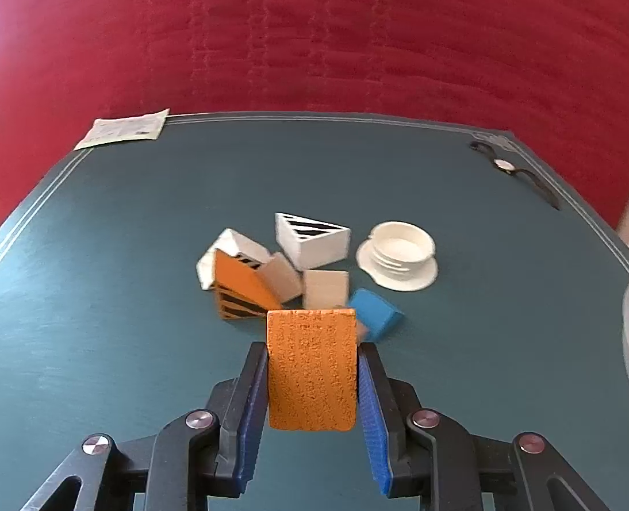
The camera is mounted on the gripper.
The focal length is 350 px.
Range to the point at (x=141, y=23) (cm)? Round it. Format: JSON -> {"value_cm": 45}
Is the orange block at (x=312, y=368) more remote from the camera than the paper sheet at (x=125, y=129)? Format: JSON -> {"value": false}
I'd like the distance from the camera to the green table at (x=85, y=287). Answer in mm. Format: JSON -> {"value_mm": 243}
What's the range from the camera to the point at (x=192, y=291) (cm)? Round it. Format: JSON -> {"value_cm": 25}
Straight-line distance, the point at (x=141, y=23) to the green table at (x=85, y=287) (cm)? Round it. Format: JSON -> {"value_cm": 48}
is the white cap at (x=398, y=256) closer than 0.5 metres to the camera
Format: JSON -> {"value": true}
